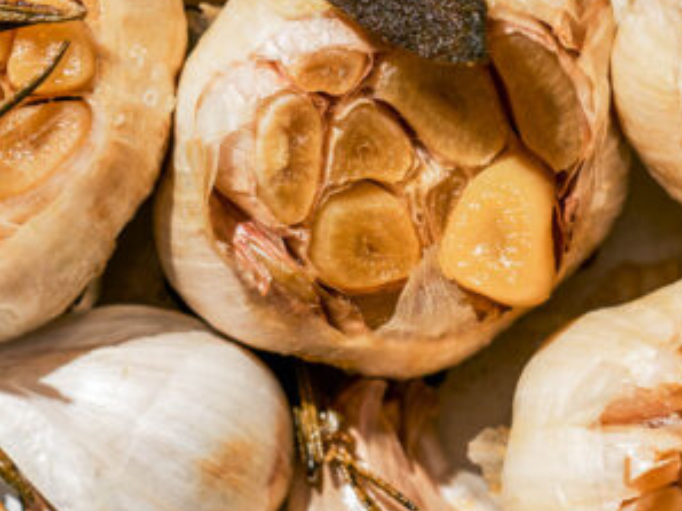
[INFO] dist the garlic clove near (140, 434) to the dried herb sprig near (339, 454) (millimetres): 25
